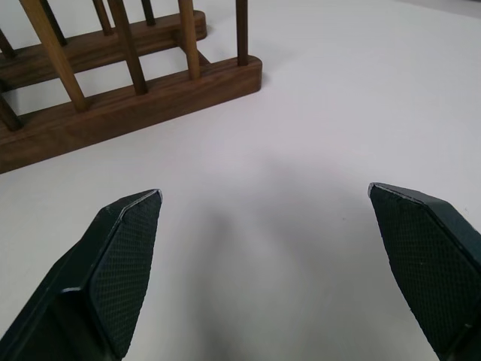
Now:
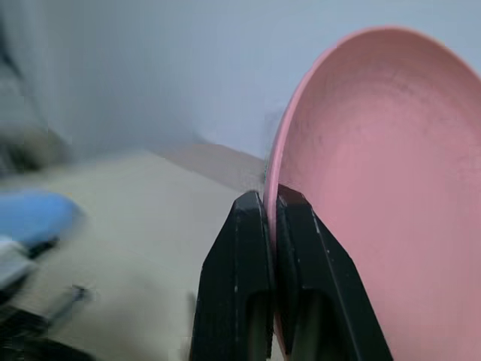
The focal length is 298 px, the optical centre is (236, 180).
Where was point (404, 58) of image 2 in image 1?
out of view
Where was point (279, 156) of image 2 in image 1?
moved
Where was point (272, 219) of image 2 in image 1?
moved
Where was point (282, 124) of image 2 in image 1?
moved
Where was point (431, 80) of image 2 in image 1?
out of view
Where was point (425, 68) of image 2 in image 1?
out of view
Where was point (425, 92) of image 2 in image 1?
out of view
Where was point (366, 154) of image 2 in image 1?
out of view
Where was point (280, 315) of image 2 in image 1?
on the gripper
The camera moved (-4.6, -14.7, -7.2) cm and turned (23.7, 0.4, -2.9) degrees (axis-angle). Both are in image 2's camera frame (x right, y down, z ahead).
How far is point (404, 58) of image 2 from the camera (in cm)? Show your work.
Same point in image 1: out of view, so can't triangulate
Depth by eye ~ 14.1 cm
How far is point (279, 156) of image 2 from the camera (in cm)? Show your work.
Same point in image 1: it moved, so can't triangulate
Depth by eye ~ 8.4 cm
